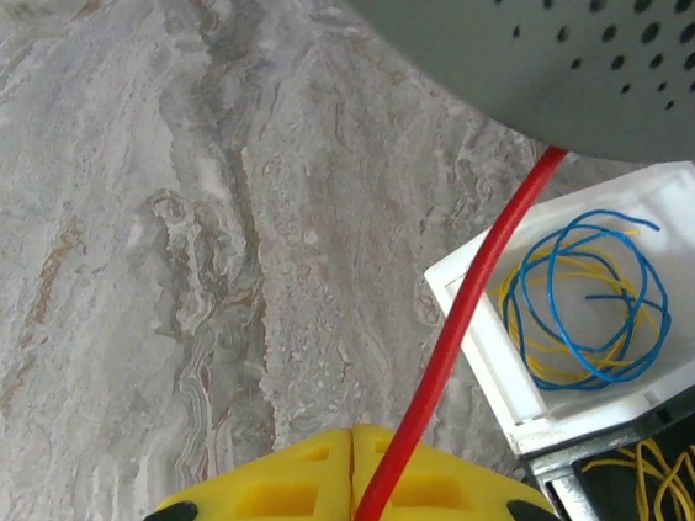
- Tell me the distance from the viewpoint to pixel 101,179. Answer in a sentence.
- I'd estimate 32.7 cm.
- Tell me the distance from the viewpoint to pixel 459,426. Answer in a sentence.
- I'd estimate 30.0 cm.
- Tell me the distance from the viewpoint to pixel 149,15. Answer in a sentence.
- I'd estimate 39.0 cm.
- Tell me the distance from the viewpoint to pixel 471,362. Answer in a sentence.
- I'd estimate 29.0 cm.
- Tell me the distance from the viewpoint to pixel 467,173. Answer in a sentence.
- I'd estimate 37.7 cm.
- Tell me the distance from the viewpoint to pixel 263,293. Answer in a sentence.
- I'd estimate 31.3 cm.
